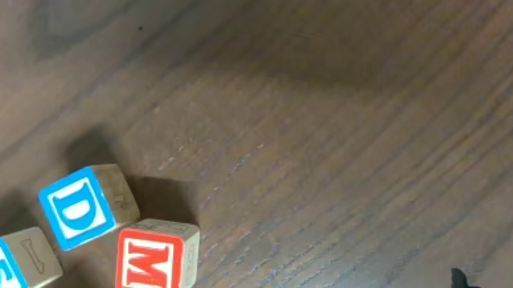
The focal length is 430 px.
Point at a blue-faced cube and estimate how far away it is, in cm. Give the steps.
Pixel: (89, 205)
Endpoints: (49, 221), (127, 186)
Apparent span = sqrt((127 - 49)^2 + (221 - 186)^2) = 85 px
Physical span: about 3.9 cm
Depth = focal length * physical span / apparent span = 430 * 3.9 / 85 = 19.7 cm
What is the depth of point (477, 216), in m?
0.188
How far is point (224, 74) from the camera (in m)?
0.206
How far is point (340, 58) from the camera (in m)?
0.195
